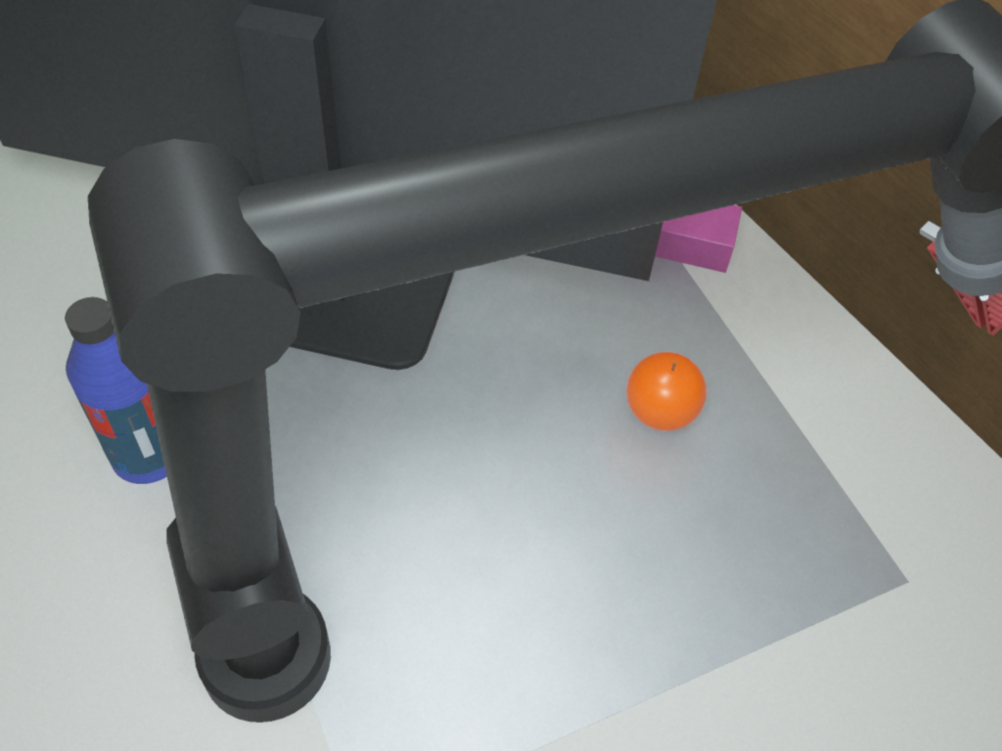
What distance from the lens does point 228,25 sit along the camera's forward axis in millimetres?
745

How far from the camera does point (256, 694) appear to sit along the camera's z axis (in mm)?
695

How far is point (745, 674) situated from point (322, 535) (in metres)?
0.325

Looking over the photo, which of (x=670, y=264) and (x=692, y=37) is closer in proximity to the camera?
(x=692, y=37)

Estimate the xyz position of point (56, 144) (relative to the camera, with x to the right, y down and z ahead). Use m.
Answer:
(-0.372, -0.194, 0.890)

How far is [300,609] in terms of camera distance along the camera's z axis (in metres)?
0.615

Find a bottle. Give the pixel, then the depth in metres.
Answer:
(112, 394), 0.725 metres

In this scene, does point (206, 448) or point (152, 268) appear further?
point (206, 448)

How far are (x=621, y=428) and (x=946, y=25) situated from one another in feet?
1.375

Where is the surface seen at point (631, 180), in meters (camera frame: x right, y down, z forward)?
(0.056, -0.084, 0.458)

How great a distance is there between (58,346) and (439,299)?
1.062ft

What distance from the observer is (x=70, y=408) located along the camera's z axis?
860 mm

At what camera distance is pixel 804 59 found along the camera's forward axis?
118.0 centimetres

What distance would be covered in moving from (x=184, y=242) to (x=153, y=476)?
47.6 cm

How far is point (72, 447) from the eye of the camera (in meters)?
0.839

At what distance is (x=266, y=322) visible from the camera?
1.335 feet

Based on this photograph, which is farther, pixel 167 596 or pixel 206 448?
pixel 167 596

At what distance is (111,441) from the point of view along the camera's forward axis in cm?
77.4
